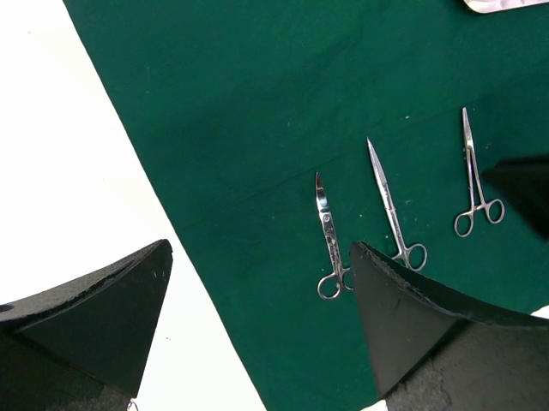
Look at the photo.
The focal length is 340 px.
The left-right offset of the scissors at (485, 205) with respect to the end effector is 24 cm to the right.
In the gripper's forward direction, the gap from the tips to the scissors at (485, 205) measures 16 cm.
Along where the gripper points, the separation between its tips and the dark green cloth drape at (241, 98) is 17 cm.
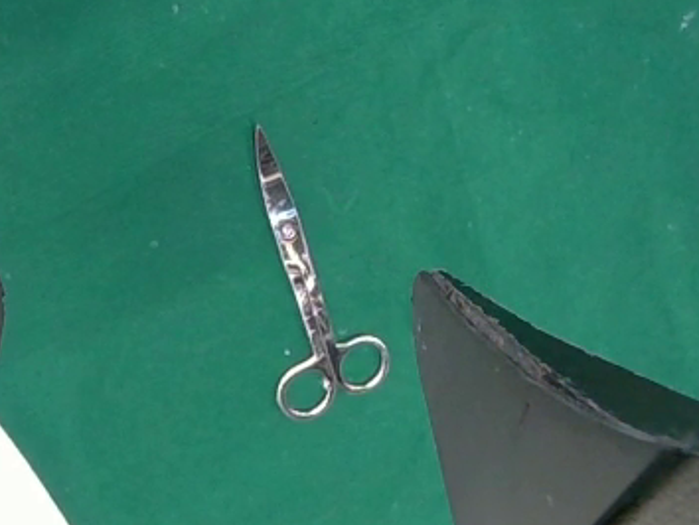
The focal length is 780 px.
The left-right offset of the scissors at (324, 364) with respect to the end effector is 4 cm to the right.
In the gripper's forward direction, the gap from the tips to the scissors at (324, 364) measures 8 cm.
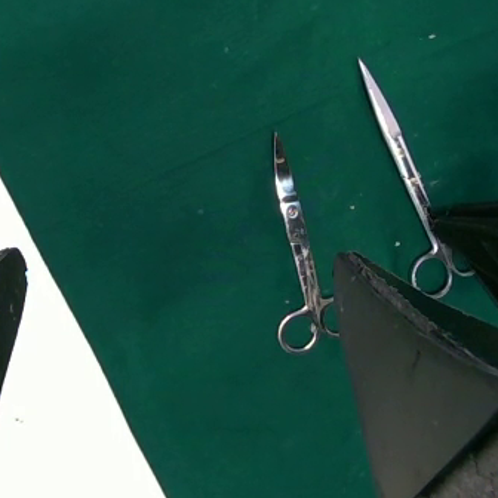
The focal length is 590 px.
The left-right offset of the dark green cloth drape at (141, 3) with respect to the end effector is 3 cm to the left.
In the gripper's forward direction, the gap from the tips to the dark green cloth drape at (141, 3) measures 17 cm.
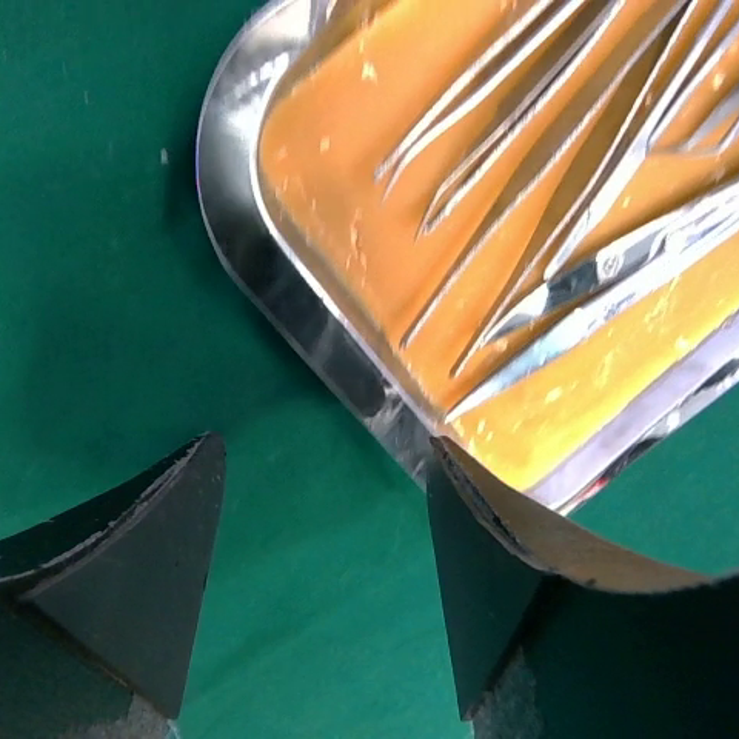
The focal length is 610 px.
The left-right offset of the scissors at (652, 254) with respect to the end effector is 10 cm to the right.
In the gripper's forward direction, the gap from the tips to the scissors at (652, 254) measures 7 cm.
